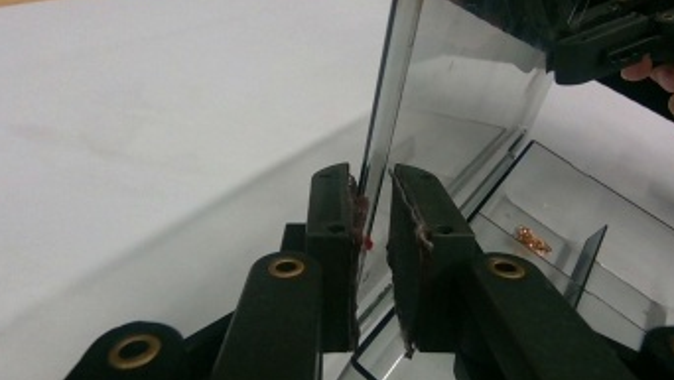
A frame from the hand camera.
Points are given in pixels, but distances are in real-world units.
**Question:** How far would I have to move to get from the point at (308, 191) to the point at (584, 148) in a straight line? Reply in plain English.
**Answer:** About 247 mm.

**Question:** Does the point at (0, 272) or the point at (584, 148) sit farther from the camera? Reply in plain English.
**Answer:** I'd go with the point at (584, 148).

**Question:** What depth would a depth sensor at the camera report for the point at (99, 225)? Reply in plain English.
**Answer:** It's about 190 mm away.

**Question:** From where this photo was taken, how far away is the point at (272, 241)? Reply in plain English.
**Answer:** Maybe 209 mm.

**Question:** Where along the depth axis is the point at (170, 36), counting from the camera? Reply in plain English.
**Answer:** That's 307 mm.

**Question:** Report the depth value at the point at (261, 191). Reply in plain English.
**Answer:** Its depth is about 228 mm.

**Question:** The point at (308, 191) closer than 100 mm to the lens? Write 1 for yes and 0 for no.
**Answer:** 0

